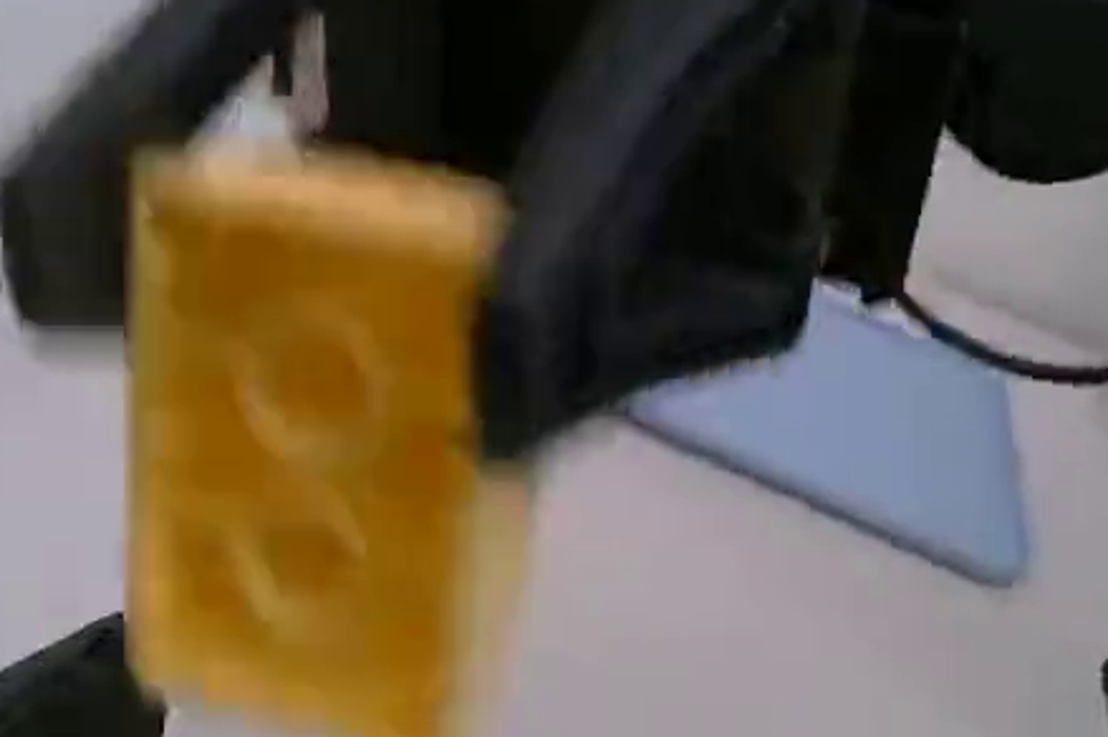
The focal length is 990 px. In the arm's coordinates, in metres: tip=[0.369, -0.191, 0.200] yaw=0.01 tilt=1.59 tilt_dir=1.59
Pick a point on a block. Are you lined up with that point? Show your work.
Block: pixel (299, 453)
Where the gripper would land if lowered straight down: below the image
Error right in the image ≈ -0.032 m
Error up in the image ≈ -0.010 m, ignoring height (the point only appears above the landing spot because of the viewpoint)
Image right, in the arm's axes = (cos(yaw), sin(yaw)) = (cos(0.01), sin(0.01)) = (1.000, 0.010)
Image up, in the arm's axes = (-sin(yaw), cos(yaw)) = (-0.010, 1.000)
Move = error right × image right + error up × image up = -0.032 × (1.000, 0.010) + (-0.010) × (-0.010, 1.000) = (-0.032, -0.010) m
Goal = tip + move = (0.369, -0.191) + (-0.032, -0.010) = (0.337, -0.201) m
Distance to move = √((-0.032)² + (-0.010)²) = 0.034 m
Lined up (within 0.02 m)? 0.034 ≥ 0.02, so no
